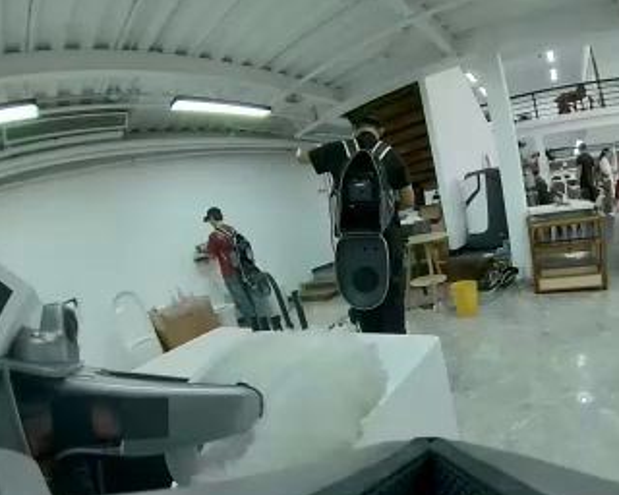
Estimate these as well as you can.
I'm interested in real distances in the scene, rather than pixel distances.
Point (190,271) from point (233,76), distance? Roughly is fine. about 247 centimetres
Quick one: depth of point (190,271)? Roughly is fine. about 420 centimetres
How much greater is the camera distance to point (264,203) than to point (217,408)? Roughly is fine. about 488 centimetres
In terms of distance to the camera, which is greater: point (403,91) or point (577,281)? point (403,91)
